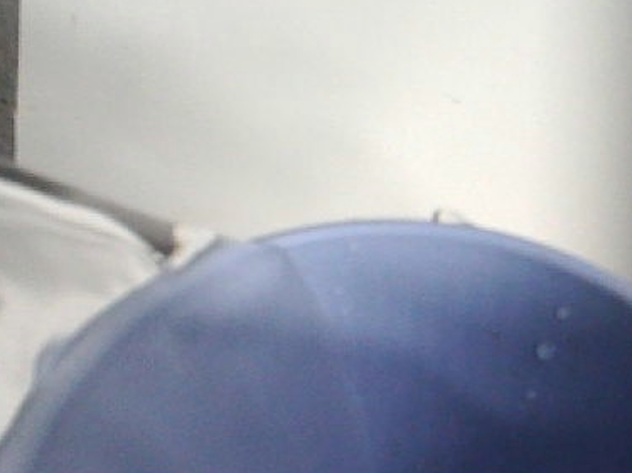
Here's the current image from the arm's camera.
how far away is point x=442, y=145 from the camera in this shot roughly 307 mm
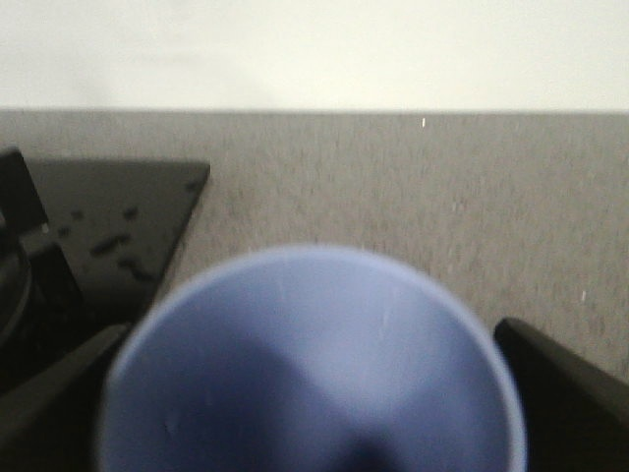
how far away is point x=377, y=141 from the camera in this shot roughly 404 mm
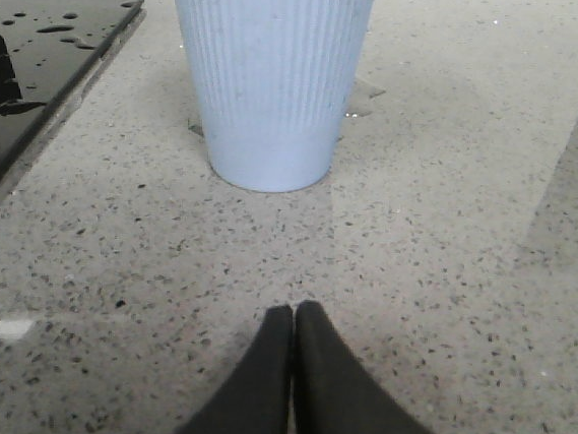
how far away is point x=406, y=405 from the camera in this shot roughly 148 mm
